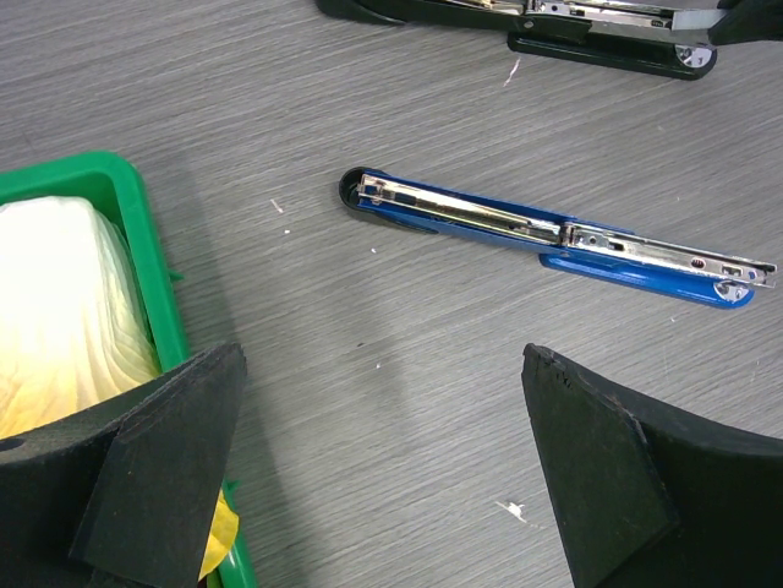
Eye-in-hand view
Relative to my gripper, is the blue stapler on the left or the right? Right.
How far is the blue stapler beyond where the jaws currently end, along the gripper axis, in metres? Approximately 0.131 m.
